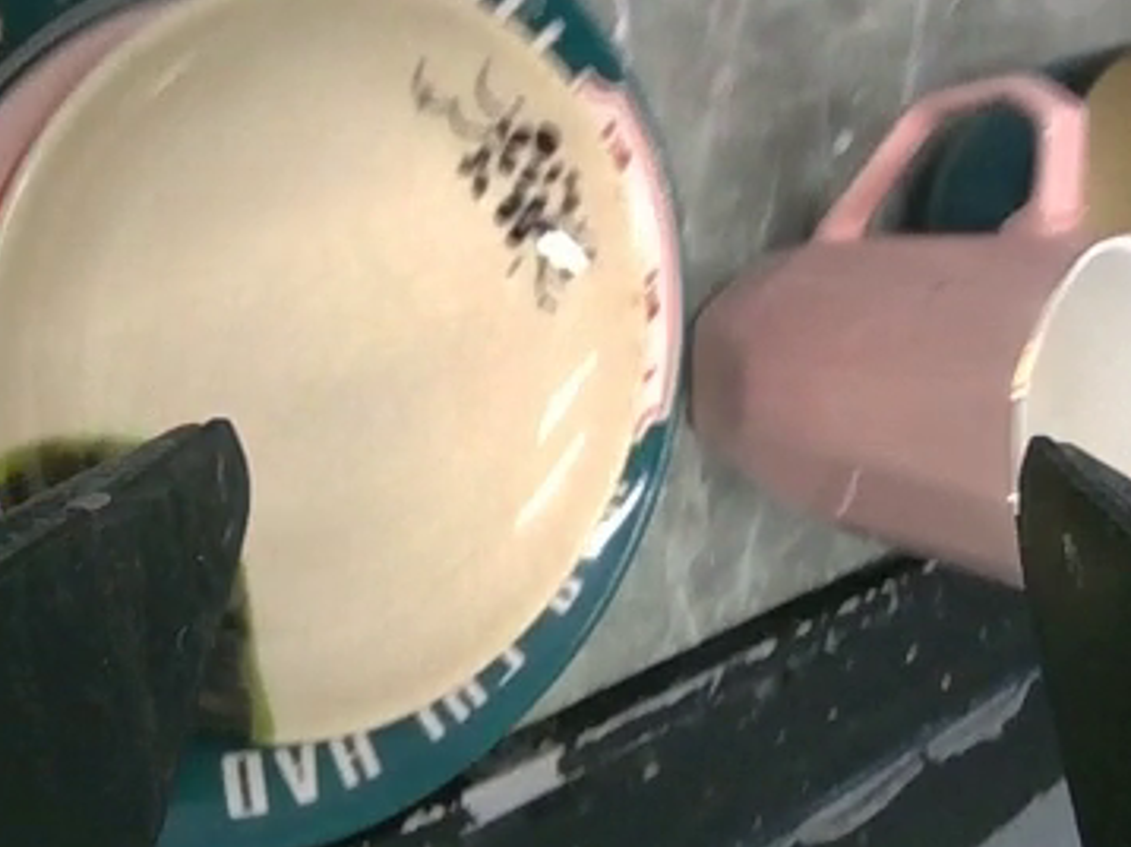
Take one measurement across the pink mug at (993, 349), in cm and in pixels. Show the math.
True size ≈ 9.7 cm
Opposite edges: (820, 517), (1109, 238)
Size in pixels = √((1109 − 820)² + (517 − 238)²) = 402 px
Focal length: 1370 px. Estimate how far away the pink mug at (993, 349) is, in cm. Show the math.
Distance from the camera = focal length × true size / size in pixels = 1370 × 9.7 / 402 = 33.1 cm
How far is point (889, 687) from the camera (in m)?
0.45
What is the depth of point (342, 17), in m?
0.28
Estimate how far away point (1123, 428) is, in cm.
34.4
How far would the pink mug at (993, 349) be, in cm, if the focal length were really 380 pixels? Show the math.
Distance from the camera = focal length × true size / size in pixels = 380 × 9.7 / 402 = 9.2 cm
